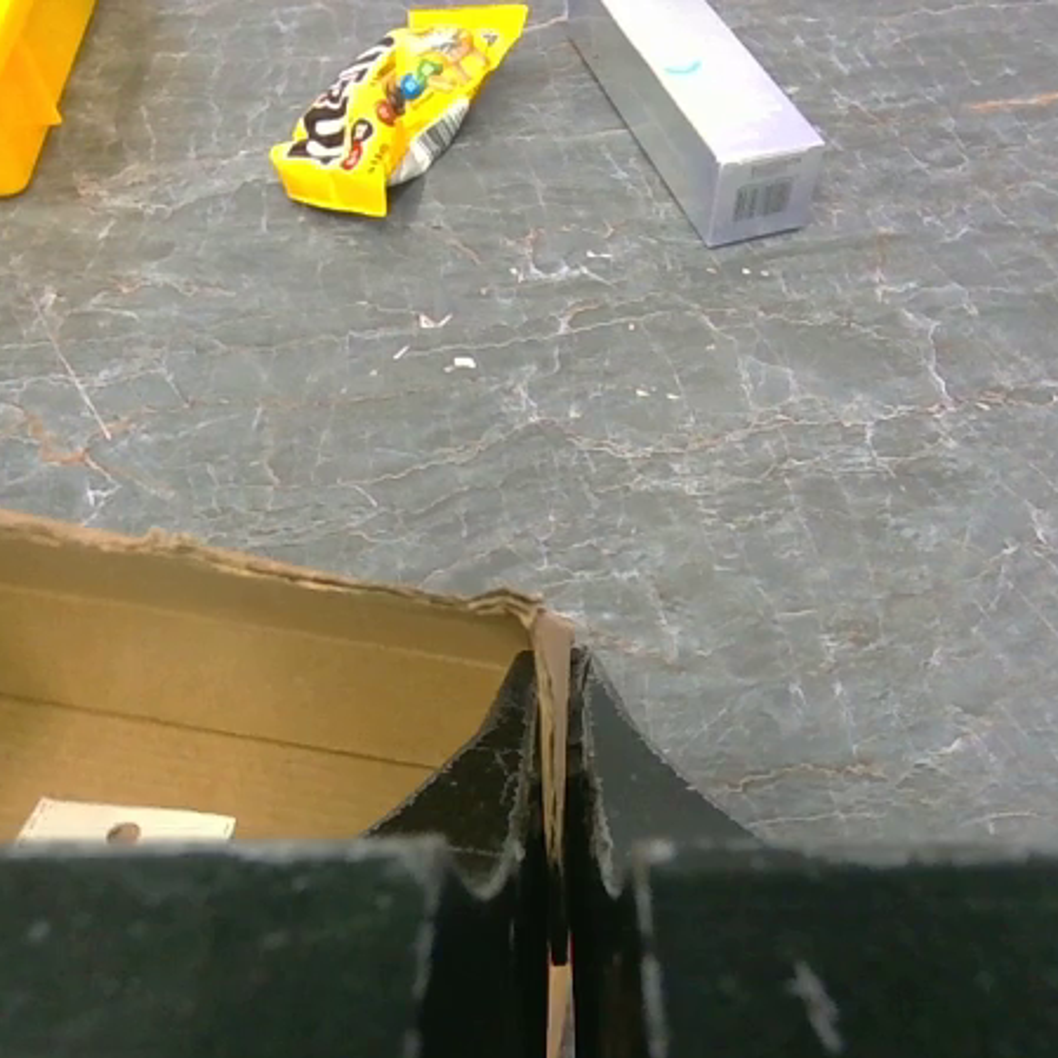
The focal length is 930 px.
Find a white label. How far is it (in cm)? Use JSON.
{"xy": [60, 818], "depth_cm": 23.9}
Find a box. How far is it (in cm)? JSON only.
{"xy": [729, 142], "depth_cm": 33.9}
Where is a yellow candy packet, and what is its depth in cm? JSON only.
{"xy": [394, 107], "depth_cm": 37.6}
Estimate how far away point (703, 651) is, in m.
0.268
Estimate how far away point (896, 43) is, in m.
0.450
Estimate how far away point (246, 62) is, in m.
0.432
